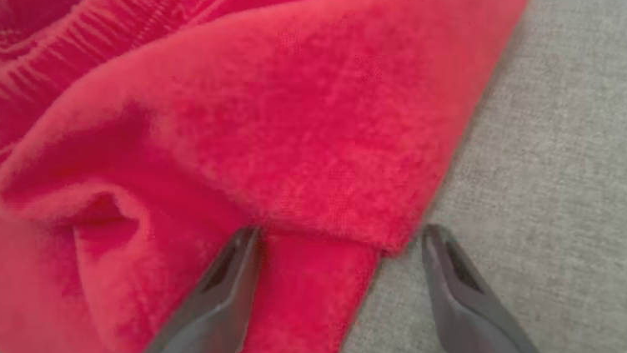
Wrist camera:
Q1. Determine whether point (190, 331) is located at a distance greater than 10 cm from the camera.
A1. no

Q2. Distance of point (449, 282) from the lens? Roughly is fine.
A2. 8 cm

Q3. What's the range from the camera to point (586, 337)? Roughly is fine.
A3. 7 cm

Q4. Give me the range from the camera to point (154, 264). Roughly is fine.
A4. 10 cm

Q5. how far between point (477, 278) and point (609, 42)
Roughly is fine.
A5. 8 cm

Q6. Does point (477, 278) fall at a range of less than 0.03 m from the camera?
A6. no

